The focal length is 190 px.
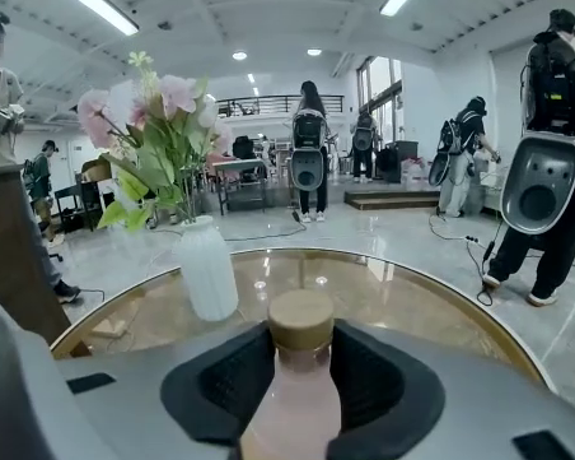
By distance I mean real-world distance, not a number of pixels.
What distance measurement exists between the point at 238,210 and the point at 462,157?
3173 millimetres

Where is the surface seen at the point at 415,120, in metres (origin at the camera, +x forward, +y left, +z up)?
(3.133, -2.619, 2.289)

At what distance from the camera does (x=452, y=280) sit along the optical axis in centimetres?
86.8

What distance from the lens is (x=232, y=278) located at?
0.236m

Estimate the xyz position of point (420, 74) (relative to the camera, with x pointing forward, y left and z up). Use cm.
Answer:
(264.0, -259.6, 313.1)

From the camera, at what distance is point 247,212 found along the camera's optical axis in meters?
2.848

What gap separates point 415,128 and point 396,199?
2.030m

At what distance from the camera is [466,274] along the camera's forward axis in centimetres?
88.4

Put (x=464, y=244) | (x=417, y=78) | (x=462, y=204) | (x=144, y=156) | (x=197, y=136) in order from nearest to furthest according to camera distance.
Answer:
1. (x=144, y=156)
2. (x=197, y=136)
3. (x=464, y=244)
4. (x=462, y=204)
5. (x=417, y=78)

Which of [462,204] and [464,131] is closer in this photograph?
[464,131]

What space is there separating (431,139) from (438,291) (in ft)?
13.209

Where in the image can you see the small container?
[303,404]

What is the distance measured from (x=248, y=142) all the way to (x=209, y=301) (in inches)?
179.32

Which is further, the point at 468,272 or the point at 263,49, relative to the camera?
the point at 263,49

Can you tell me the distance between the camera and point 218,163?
8.499 feet

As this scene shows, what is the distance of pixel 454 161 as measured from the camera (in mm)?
1718

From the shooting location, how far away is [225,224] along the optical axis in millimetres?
2296

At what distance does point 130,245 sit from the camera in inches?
74.60
